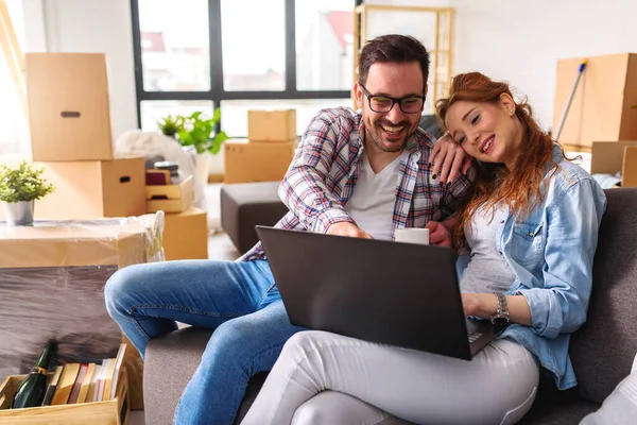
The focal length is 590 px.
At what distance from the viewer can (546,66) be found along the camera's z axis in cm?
457

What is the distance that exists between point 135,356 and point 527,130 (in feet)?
4.23

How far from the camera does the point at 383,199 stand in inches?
60.6

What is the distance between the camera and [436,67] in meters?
6.15

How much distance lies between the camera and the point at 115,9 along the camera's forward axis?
5.83 m

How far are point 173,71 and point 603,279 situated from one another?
5821mm

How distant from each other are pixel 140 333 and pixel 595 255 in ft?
3.48

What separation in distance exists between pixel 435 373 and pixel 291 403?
258 millimetres

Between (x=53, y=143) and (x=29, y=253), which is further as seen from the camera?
(x=53, y=143)

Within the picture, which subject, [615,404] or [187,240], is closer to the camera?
[615,404]

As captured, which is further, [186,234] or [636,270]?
[186,234]

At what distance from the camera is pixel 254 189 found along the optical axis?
11.2 ft

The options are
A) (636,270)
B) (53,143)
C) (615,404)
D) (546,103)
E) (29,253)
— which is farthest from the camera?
(546,103)

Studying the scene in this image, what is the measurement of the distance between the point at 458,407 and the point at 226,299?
2.13 feet

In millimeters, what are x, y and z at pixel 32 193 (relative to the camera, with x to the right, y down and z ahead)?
(-876, -57, 1797)

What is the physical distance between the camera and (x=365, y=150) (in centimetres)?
159

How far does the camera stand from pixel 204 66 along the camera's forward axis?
6363 mm

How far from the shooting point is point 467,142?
137 centimetres

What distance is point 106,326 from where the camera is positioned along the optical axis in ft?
5.82

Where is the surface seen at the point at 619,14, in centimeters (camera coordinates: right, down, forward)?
(192, -127, 375)

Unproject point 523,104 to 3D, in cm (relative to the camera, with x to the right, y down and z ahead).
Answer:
(47, -25, 134)

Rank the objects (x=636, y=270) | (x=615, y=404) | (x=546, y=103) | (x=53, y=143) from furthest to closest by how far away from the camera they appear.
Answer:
(x=546, y=103) → (x=53, y=143) → (x=636, y=270) → (x=615, y=404)

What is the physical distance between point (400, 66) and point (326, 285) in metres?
0.67
